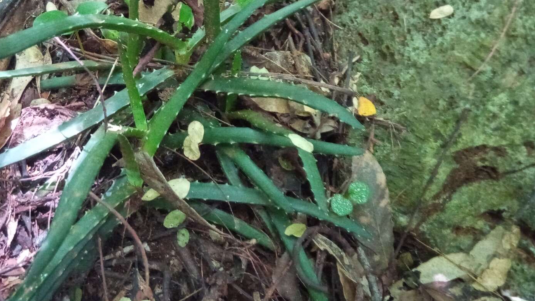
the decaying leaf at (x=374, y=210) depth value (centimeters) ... 46.8
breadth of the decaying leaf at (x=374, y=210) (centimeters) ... 3.7
